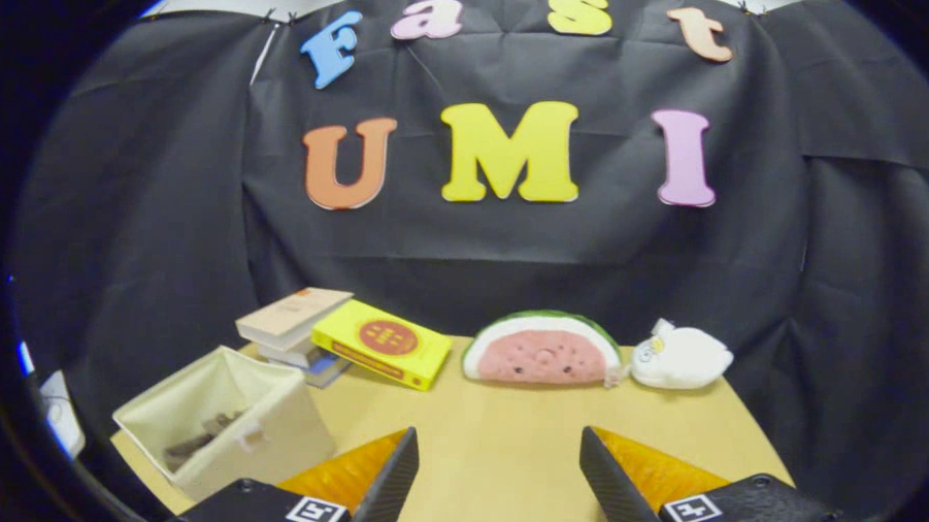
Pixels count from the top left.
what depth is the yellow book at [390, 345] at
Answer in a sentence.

Looking through the camera, the yellow book at [390, 345] is about 0.624 m away.

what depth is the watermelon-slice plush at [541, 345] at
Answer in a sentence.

Looking through the camera, the watermelon-slice plush at [541, 345] is about 0.593 m away.

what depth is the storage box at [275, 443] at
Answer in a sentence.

Looking through the camera, the storage box at [275, 443] is about 0.274 m away.

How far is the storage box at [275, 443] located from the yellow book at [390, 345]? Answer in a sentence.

The actual distance between the storage box at [275, 443] and the yellow book at [390, 345] is close to 0.361 m.

